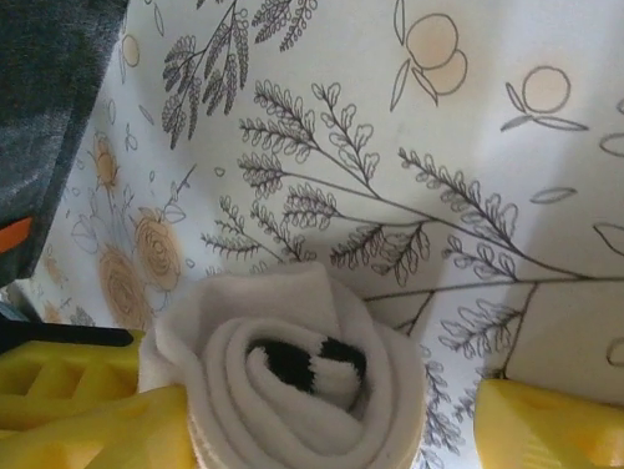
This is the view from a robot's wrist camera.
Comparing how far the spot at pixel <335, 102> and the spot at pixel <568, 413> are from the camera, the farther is the spot at pixel <335, 102>.
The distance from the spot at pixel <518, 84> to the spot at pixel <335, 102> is 4 centimetres.
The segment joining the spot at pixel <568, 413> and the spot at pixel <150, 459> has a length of 6 centimetres.
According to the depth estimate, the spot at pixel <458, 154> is 8 centimetres from the camera.
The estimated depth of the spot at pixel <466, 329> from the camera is 9 centimetres.
